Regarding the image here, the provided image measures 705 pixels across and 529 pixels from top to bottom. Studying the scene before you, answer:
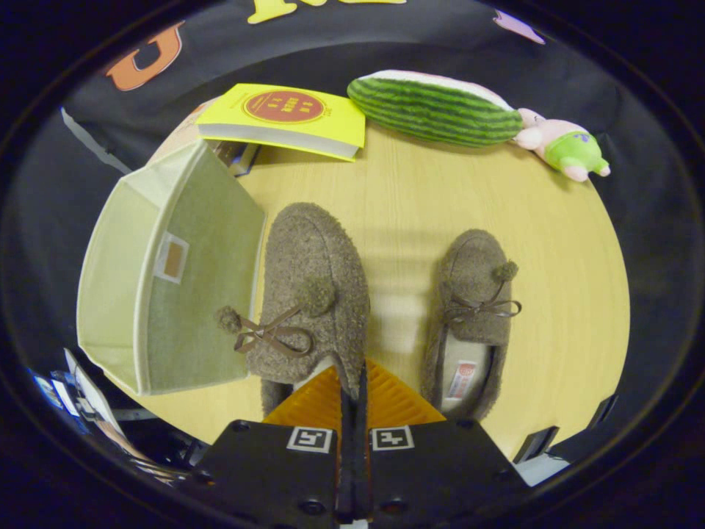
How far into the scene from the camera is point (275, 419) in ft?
0.24

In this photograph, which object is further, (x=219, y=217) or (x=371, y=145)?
(x=371, y=145)

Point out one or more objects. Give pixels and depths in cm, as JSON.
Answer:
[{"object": "watermelon toy", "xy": [436, 109], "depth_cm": 25.0}, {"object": "storage box", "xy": [168, 279], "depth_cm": 14.0}, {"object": "yellow book", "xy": [286, 121], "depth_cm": 27.6}]

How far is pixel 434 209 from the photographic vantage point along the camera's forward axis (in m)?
0.30

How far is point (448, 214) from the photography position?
0.30 meters

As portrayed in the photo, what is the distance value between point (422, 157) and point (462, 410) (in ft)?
1.34

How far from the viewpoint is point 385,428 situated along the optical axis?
63 millimetres

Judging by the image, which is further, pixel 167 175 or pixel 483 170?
pixel 483 170

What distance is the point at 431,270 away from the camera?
27.0 cm

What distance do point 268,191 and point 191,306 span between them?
257 millimetres

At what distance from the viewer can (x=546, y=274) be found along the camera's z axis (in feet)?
0.80

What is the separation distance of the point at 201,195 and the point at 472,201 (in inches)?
13.43

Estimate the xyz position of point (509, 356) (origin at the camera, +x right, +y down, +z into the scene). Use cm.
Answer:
(18.4, 12.3, 21.1)

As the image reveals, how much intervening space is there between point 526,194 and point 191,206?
454 mm

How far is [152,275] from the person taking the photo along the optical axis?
0.12 meters

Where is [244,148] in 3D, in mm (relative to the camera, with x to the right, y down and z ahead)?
(-190, -234, 336)

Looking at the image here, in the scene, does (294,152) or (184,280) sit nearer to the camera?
(184,280)

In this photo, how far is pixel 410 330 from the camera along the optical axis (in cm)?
24.5
